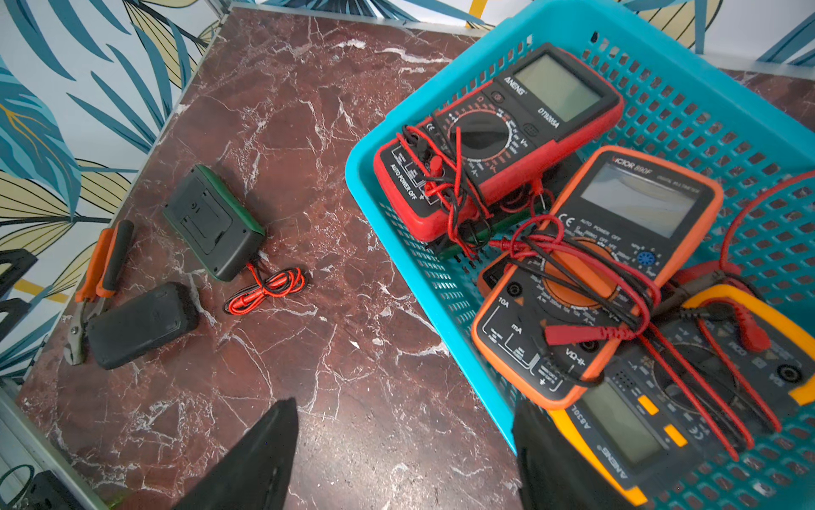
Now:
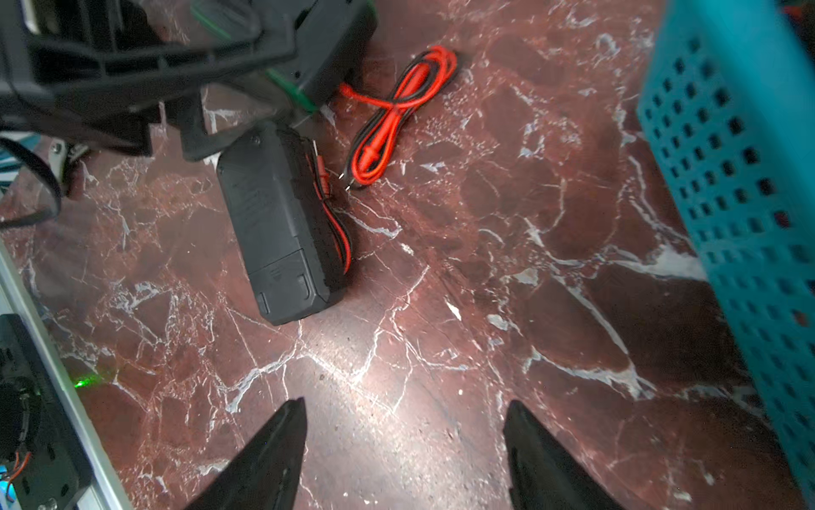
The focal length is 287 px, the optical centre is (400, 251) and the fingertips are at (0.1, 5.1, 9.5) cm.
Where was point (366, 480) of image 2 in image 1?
[329, 468]
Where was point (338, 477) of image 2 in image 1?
[312, 476]
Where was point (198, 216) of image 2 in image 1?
[190, 343]
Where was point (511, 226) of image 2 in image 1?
[372, 288]
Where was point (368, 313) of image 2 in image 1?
[309, 364]
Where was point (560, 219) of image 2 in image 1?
[394, 277]
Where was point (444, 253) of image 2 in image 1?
[343, 314]
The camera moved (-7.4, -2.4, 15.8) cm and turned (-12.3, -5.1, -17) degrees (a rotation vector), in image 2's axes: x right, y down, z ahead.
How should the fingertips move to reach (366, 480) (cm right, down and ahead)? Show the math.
Match in image 1: (329, 468)
Lens distortion: small
With the camera's turn undone = (329, 468) rotated by (12.3, 5.1, 17) degrees = (318, 359)
Parallax in y = 359 - 480 = -121 px
Pixels from centre = 359 - 251 = 108 px
Depth = (focal length * move down - pixels from centre * move ahead) / parallax = (287 * (-2.4) - 108 * 15.8) / (-121) = (-688.8 - 1706.4) / (-121) = -2395.2 / (-121) = 19.8 cm
Right of the camera ≈ -2.3 cm
Down from the camera ≈ 14.7 cm
Offset = (right, down, depth) - fingertips = (-2.3, 14.7, 19.8) - (0.1, 5.1, 9.5) = (-2.4, 9.6, 10.3) cm
Between the fingers? no
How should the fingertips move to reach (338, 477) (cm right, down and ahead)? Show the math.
Match in image 1: (312, 476)
Lens distortion: small
With the camera's turn undone = (312, 476) rotated by (12.3, 5.1, 17) degrees = (303, 360)
Parallax in y = 360 - 477 = -117 px
Pixels from centre = 360 - 251 = 109 px
Depth = (focal length * move down - pixels from centre * move ahead) / parallax = (287 * (-2.4) - 109 * 15.8) / (-117) = (-688.8 - 1722.2) / (-117) = -2411 / (-117) = 20.6 cm
Right of the camera ≈ -4.5 cm
Down from the camera ≈ 15.2 cm
Offset = (right, down, depth) - fingertips = (-4.5, 15.2, 20.6) - (0.1, 5.1, 9.5) = (-4.6, 10.1, 11.1) cm
Between the fingers? no
